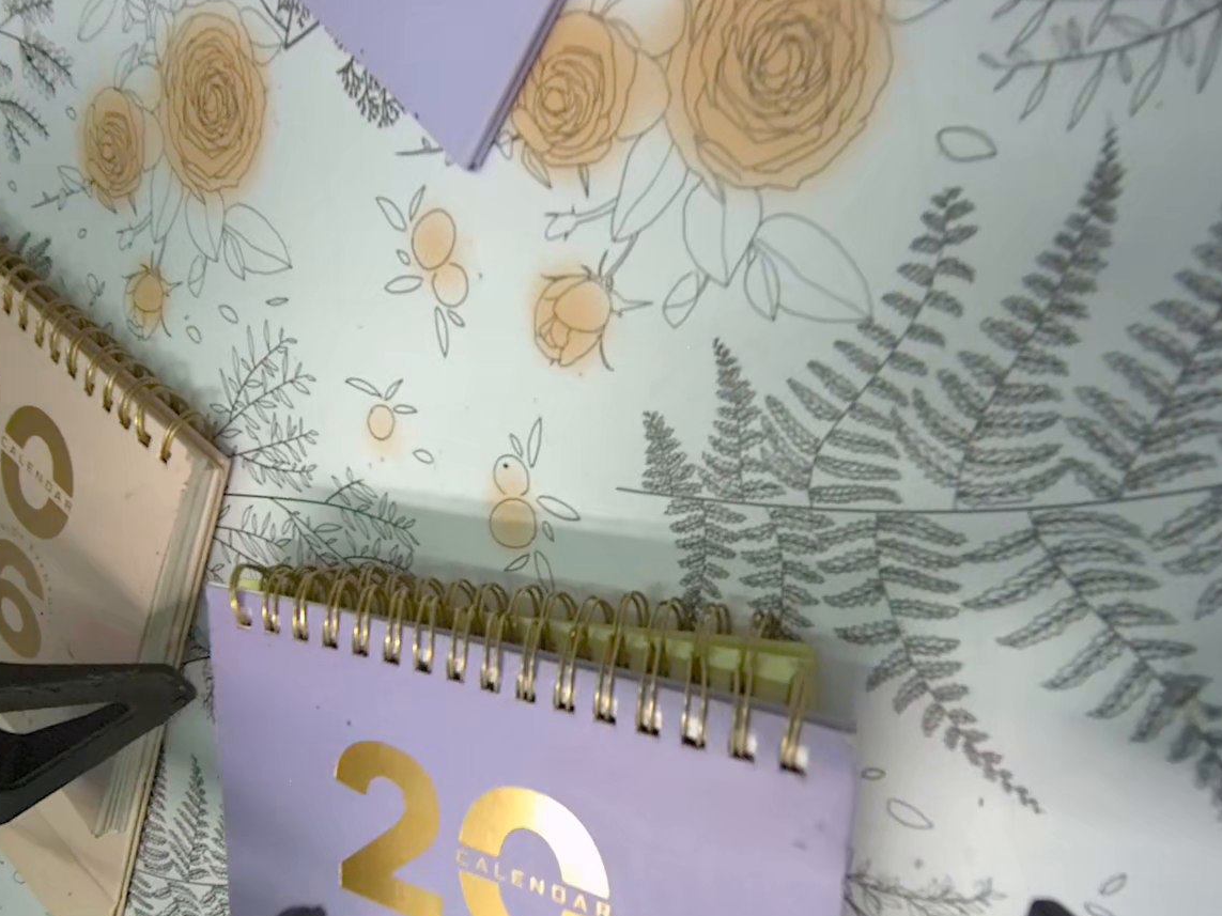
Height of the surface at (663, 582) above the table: 0 centimeters
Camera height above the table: 13 centimeters
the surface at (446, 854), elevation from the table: 3 centimeters
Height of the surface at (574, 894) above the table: 3 centimeters
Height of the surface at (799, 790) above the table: 3 centimeters
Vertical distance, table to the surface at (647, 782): 3 centimeters
